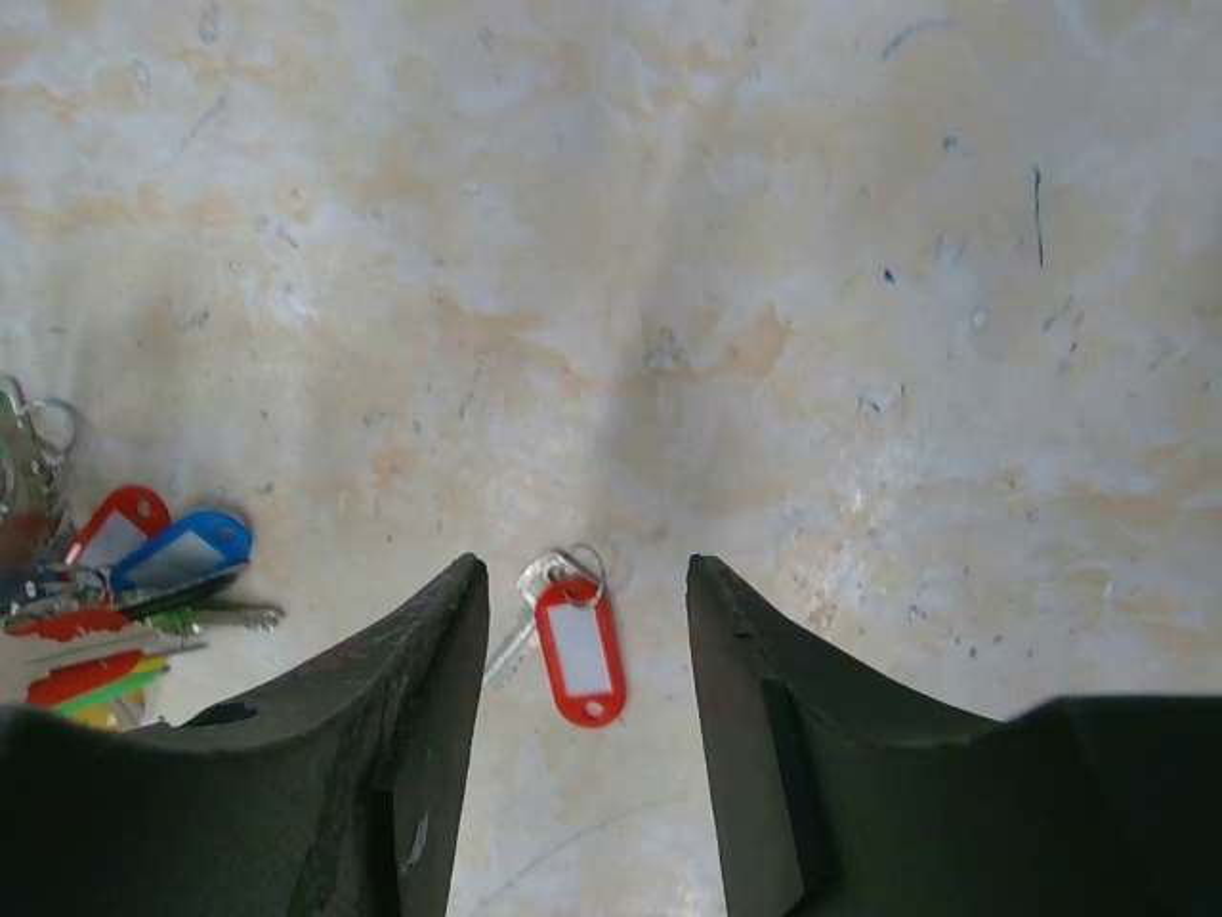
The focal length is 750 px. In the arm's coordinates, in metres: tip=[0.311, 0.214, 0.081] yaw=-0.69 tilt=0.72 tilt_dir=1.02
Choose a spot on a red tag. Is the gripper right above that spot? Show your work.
Red tag: pixel (579, 639)
Going straight down, the gripper lands at: (625, 497)
Gap right in the image ~ -0.013 m
Gap up in the image ~ -0.043 m
Image right, in the arm's axes = (cos(yaw), sin(yaw)) = (cos(-0.69), sin(-0.69)) = (0.771, -0.637)
Image up, in the arm's axes = (-sin(yaw), cos(yaw)) = (0.637, 0.771)
Move = gap right * image right + gap up * image up = -0.013 * (0.771, -0.637) + (-0.043) * (0.637, 0.771) = (-0.037, -0.025) m
Goal = tip + move = (0.311, 0.214) + (-0.037, -0.025) = (0.274, 0.189) m
Length of the move = sqrt((-0.037)**2 + (-0.025)**2) = 0.045 m
Lined up (within 0.02 m)? 0.045 >= 0.02, so no
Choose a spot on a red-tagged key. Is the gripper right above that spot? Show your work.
Red-tagged key: pixel (134, 514)
Going straight down, the gripper lands at: (625, 497)
Gap right in the image ~ -0.155 m
Gap up in the image ~ -0.010 m
Image right, in the arm's axes = (cos(yaw), sin(yaw)) = (cos(-0.69), sin(-0.69)) = (0.771, -0.637)
Image up, in the arm's axes = (-sin(yaw), cos(yaw)) = (0.637, 0.771)
Move = gap right * image right + gap up * image up = -0.155 * (0.771, -0.637) + (-0.010) * (0.637, 0.771) = (-0.126, 0.091) m
Goal = tip + move = (0.311, 0.214) + (-0.126, 0.091) = (0.185, 0.305) m
Length of the move = sqrt((-0.126)**2 + 0.091**2) = 0.155 m
Lined up (within 0.02 m)? 0.155 >= 0.02, so no
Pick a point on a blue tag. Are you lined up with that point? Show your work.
Blue tag: pixel (205, 543)
Going straight down, the gripper lands at: (625, 497)
Gap right in the image ~ -0.130 m
Gap up in the image ~ -0.017 m
Image right, in the arm's axes = (cos(yaw), sin(yaw)) = (cos(-0.69), sin(-0.69)) = (0.771, -0.637)
Image up, in the arm's axes = (-sin(yaw), cos(yaw)) = (0.637, 0.771)
Move = gap right * image right + gap up * image up = -0.130 * (0.771, -0.637) + (-0.017) * (0.637, 0.771) = (-0.111, 0.070) m
Goal = tip + move = (0.311, 0.214) + (-0.111, 0.070) = (0.200, 0.284) m
Length of the move = sqrt((-0.111)**2 + 0.070**2) = 0.131 m
Lined up (within 0.02 m)? 0.131 >= 0.02, so no
